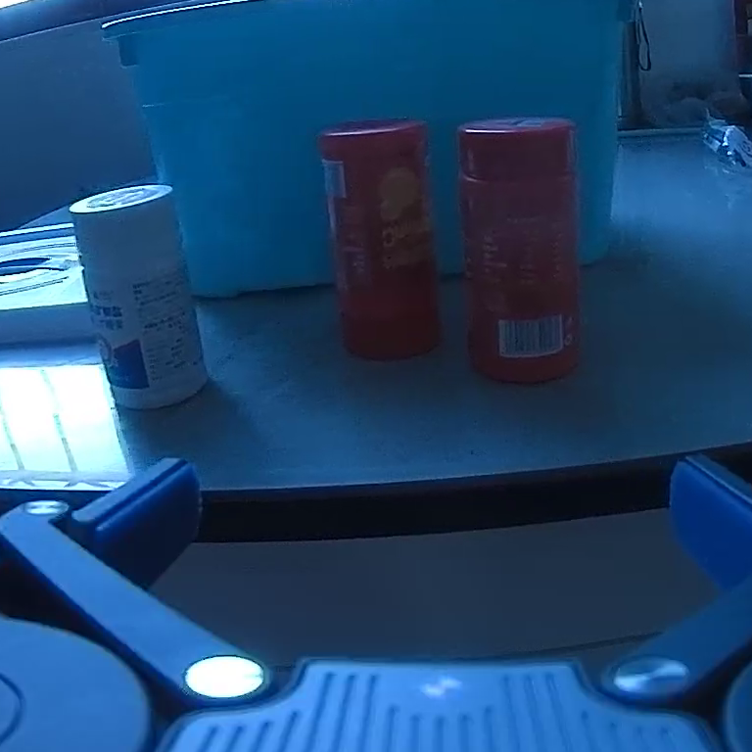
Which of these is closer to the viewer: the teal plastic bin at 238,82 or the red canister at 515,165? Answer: Going with the red canister.
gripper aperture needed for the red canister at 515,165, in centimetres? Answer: The red canister at 515,165: about 4.6 centimetres.
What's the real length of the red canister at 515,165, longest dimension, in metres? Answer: It measures roughly 0.108 metres.
